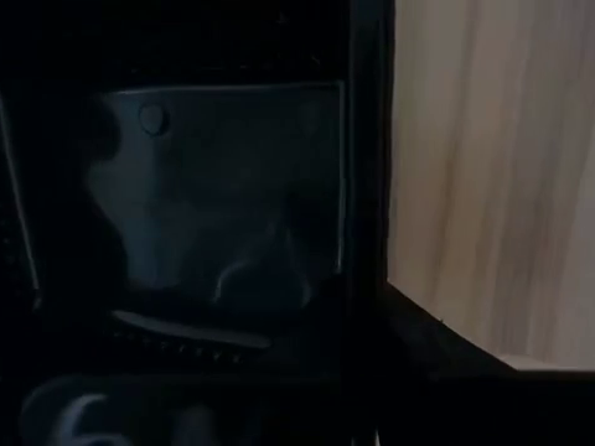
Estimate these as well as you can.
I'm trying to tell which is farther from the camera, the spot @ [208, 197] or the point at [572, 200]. The spot @ [208, 197]
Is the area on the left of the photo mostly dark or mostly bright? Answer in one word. Dark
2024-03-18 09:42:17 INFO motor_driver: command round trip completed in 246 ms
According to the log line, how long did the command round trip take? The command round trip took 246 ms.
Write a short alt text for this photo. A dim close-up of a glossy black object beside a pale surface with a wood-like grain.
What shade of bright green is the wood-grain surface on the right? It's light brown, not green.
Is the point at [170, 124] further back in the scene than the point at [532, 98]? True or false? True
